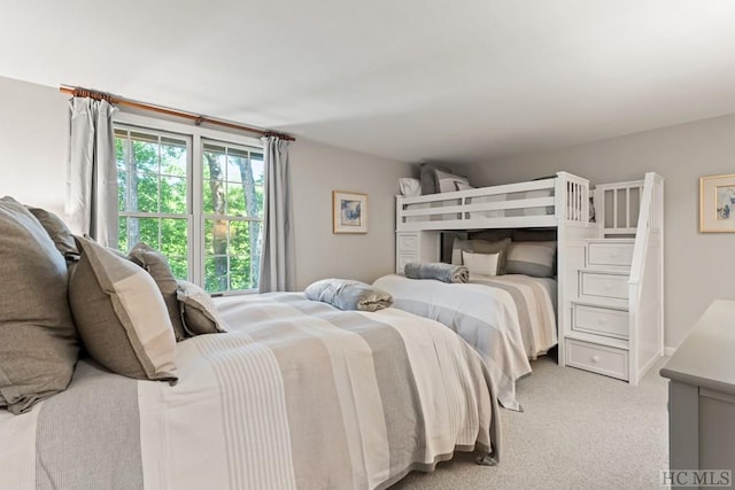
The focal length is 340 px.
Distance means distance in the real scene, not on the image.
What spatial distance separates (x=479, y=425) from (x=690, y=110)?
309 cm

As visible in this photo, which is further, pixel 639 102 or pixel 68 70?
pixel 639 102

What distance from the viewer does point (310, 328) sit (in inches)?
57.6

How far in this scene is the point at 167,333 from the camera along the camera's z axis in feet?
3.52

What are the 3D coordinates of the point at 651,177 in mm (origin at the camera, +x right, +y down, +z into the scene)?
(2417, -576, 2867)

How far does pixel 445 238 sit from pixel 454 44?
2866 millimetres

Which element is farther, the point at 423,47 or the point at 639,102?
the point at 639,102

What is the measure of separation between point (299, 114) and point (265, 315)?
182 centimetres

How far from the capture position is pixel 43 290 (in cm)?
93

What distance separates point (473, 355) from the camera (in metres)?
1.67

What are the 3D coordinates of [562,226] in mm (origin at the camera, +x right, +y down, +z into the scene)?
(1670, -158, 2893)

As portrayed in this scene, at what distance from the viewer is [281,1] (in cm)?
151

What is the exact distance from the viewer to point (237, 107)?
8.87 ft

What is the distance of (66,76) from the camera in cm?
217

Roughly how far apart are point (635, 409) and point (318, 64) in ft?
9.70

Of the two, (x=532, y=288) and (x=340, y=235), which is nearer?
(x=532, y=288)

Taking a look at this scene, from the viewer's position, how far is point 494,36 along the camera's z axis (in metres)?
1.75

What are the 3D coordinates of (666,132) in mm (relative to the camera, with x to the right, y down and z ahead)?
(2775, -1044, 3127)

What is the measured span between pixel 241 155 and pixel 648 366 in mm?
4051

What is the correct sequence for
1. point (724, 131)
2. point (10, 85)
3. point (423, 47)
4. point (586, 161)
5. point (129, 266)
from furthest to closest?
point (586, 161)
point (724, 131)
point (10, 85)
point (423, 47)
point (129, 266)

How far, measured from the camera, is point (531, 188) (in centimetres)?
312

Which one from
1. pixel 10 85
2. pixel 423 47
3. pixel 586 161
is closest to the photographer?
pixel 423 47

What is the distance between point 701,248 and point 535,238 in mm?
1330
